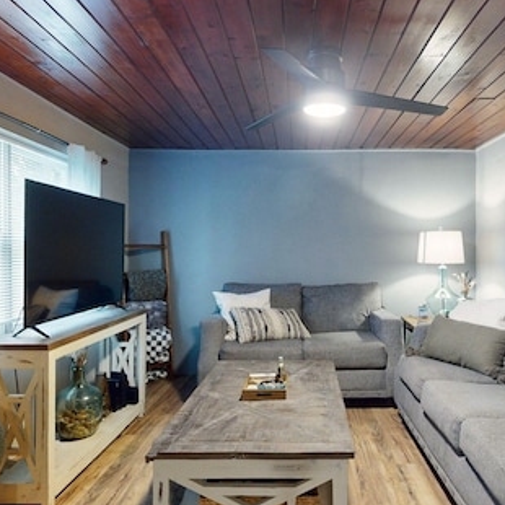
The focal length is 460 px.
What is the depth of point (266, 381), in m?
2.34
